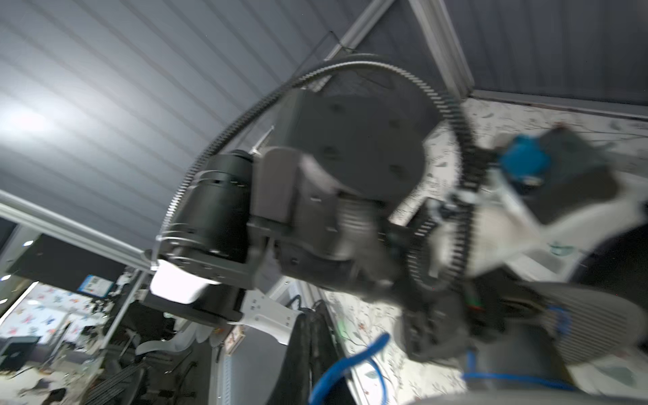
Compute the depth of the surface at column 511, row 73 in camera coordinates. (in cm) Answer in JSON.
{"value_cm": 58.5}
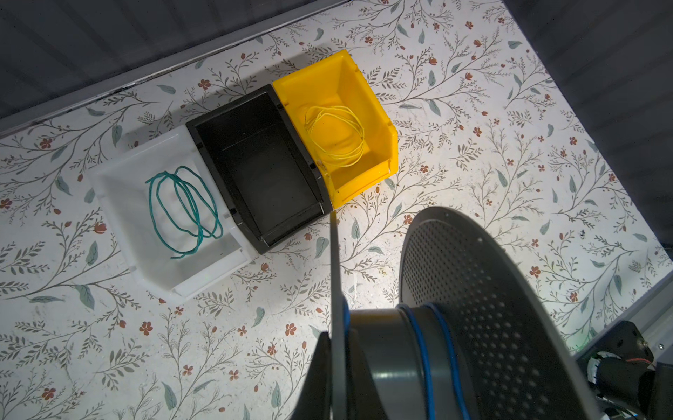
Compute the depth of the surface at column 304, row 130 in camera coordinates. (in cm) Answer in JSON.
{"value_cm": 31.6}
